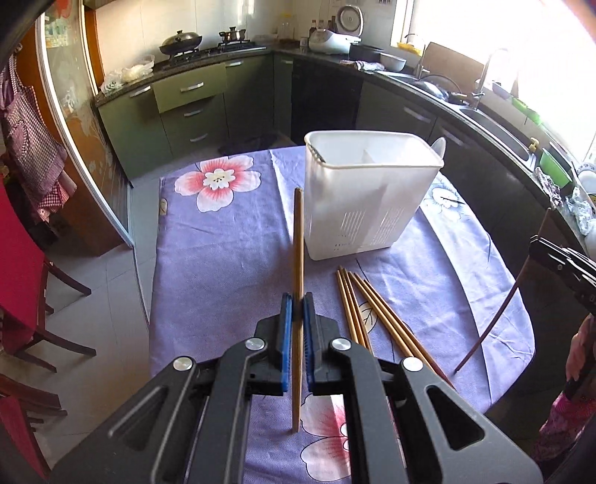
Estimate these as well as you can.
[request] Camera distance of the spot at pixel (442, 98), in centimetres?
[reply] 75 centimetres.
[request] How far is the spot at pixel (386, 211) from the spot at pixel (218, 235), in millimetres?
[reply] 236 millimetres.
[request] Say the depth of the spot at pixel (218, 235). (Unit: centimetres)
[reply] 33 centimetres.
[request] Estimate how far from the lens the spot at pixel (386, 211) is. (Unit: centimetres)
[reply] 24 centimetres.
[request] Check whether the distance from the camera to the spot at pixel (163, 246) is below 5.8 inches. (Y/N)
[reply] N.
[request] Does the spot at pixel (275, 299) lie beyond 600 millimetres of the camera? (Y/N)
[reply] N.
